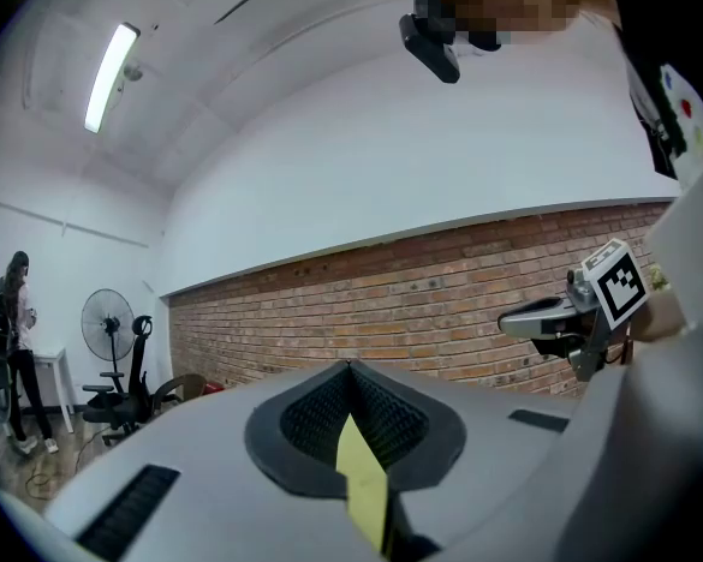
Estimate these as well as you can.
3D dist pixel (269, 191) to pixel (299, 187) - 26 centimeters
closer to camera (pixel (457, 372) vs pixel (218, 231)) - Pixel (457, 372)
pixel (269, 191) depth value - 107 centimeters
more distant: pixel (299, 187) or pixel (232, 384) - Pixel (232, 384)
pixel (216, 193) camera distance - 138 centimeters
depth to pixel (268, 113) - 129 centimeters
